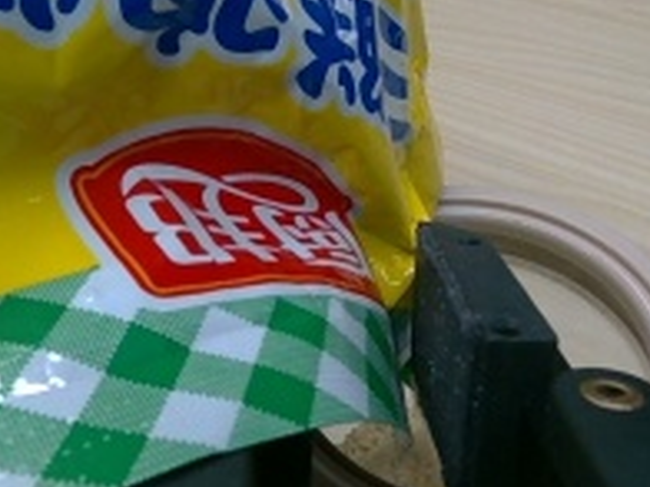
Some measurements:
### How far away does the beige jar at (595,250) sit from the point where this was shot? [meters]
0.135

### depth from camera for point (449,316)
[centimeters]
8.2

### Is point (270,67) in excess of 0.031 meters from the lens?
yes

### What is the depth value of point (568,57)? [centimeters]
36.8

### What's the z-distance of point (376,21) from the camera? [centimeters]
9.2

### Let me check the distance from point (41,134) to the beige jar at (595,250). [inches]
4.1

